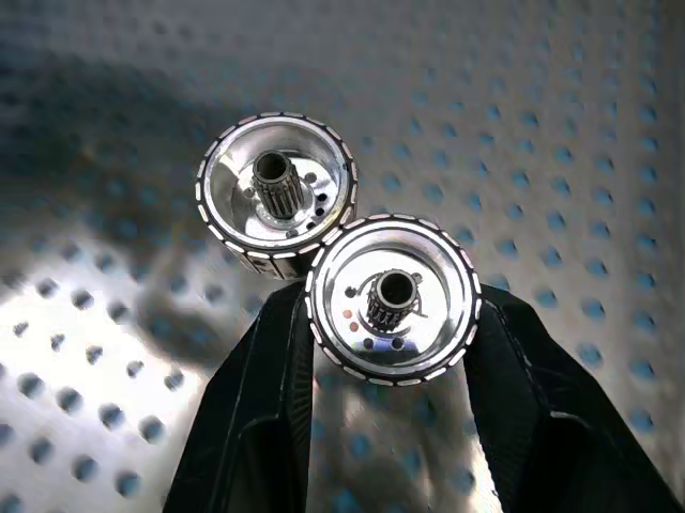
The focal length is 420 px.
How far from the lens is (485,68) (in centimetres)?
17.9

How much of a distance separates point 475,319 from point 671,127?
0.470ft

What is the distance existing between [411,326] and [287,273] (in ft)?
0.14

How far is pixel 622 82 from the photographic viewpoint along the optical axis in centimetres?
17.3

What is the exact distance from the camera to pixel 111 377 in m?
0.13

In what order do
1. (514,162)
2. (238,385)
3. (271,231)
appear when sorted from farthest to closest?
(514,162) > (271,231) > (238,385)

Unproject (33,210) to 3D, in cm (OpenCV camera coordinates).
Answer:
(-11.7, -1.9, 16.1)

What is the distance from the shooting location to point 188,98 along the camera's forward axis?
180 millimetres

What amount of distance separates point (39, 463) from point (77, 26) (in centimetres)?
19.4

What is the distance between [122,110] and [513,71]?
16.8 cm

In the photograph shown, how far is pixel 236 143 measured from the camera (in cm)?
10.8

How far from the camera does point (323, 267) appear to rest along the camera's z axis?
0.09 metres

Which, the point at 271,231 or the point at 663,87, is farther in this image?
the point at 663,87

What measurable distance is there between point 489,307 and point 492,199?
0.274ft

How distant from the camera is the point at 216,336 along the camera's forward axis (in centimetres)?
13.8

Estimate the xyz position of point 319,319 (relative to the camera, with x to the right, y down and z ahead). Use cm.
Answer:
(-0.4, 1.2, 8.7)

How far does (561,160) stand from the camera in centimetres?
15.9

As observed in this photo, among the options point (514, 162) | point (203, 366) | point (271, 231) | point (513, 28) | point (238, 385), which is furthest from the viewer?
point (513, 28)

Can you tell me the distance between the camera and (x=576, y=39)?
184 mm

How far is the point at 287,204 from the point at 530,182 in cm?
10.2

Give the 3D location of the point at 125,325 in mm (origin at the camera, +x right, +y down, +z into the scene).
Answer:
(-71, 22, 141)

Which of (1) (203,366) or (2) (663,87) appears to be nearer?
(1) (203,366)

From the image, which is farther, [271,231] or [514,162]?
[514,162]
